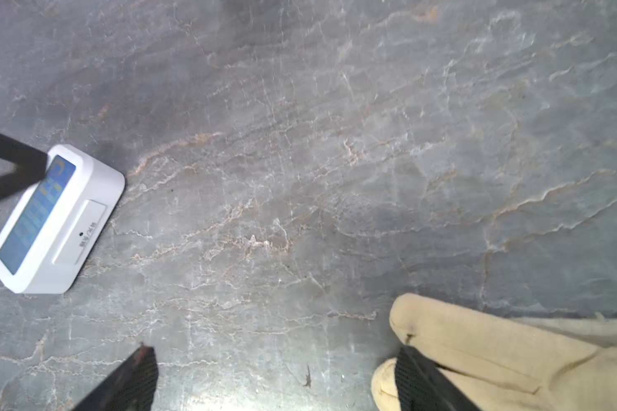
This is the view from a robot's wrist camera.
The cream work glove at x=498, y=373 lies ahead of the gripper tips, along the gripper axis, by 42mm.
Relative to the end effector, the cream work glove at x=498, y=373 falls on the right.
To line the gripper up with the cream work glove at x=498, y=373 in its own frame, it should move 128mm right and 64mm down.
